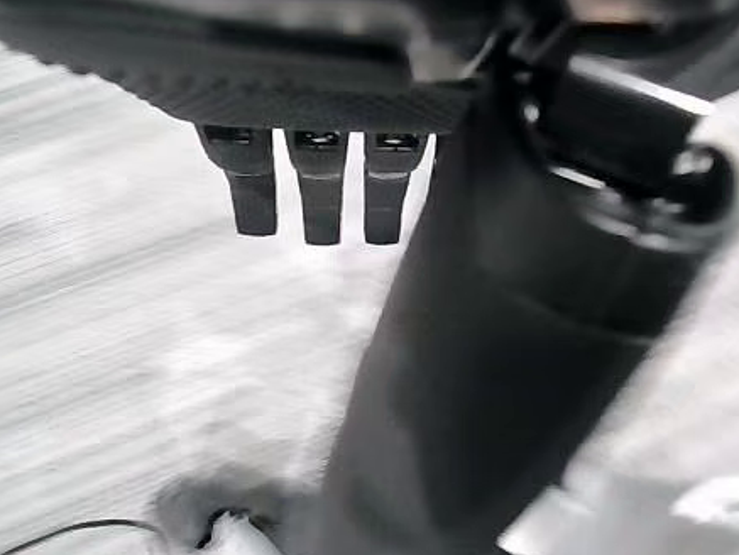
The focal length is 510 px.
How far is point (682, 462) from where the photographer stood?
1.916 ft

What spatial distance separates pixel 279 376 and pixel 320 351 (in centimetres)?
5.4

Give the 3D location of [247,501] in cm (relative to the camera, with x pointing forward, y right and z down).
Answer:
(55.8, -13.5, 24.9)

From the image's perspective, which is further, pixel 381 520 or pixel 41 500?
pixel 41 500

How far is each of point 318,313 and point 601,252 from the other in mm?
547

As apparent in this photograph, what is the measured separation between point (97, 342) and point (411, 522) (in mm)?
587

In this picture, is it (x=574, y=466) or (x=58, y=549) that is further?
(x=58, y=549)

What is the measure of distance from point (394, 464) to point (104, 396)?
58.7 centimetres

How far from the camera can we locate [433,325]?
6.7 centimetres

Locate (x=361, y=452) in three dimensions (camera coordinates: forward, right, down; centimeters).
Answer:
(8.8, -0.2, 3.1)

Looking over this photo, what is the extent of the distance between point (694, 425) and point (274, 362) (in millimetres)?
490

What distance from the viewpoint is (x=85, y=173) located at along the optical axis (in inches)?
24.06

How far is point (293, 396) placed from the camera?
0.574 meters

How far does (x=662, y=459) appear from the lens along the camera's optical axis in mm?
584

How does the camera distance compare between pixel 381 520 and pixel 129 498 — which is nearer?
pixel 381 520

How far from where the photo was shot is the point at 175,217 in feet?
1.978

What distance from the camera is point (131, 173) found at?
2.006 ft

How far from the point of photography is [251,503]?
1.830 feet

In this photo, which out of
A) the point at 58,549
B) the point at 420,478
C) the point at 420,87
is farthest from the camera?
the point at 58,549

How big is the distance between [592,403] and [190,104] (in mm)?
61

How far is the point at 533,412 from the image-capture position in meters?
0.062

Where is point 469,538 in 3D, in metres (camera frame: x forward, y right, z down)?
(0.085, 0.017, 0.044)

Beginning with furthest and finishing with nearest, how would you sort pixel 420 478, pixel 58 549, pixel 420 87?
pixel 58 549 > pixel 420 478 > pixel 420 87
